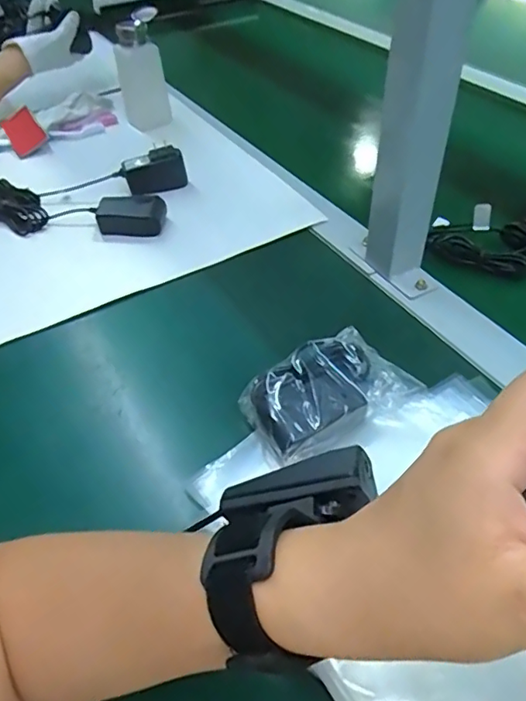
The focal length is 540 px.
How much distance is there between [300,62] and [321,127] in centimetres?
25.1

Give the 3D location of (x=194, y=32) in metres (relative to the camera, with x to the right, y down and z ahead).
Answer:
(-0.168, -0.784, 1.322)

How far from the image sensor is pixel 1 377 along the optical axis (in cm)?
46.1

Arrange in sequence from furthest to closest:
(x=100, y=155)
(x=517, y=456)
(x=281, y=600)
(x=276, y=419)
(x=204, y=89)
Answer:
(x=204, y=89) → (x=100, y=155) → (x=276, y=419) → (x=281, y=600) → (x=517, y=456)

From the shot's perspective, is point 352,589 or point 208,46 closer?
point 352,589

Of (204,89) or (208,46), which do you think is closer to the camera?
(208,46)

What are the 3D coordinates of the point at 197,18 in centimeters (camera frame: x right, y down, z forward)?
(-16.0, -80.8, 130.1)

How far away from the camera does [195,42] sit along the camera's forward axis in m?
1.348

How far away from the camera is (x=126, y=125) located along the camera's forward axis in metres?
0.794

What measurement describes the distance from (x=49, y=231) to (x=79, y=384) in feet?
0.853

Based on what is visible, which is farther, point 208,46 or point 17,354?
point 208,46

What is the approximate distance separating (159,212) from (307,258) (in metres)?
0.172

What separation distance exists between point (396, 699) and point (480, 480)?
0.627 feet

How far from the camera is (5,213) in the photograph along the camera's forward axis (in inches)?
24.68

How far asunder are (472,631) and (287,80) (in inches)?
64.94

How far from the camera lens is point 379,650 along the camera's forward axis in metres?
0.175

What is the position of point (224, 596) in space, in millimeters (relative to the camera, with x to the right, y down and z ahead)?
(-14, 91, 201)

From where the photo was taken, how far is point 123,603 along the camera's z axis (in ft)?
0.840

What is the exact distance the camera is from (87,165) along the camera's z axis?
2.591 feet

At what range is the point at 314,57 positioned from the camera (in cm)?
148.9

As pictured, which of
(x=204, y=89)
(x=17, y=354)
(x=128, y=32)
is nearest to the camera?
(x=17, y=354)

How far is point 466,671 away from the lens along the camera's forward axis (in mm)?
294

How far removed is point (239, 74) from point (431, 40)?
1.267m
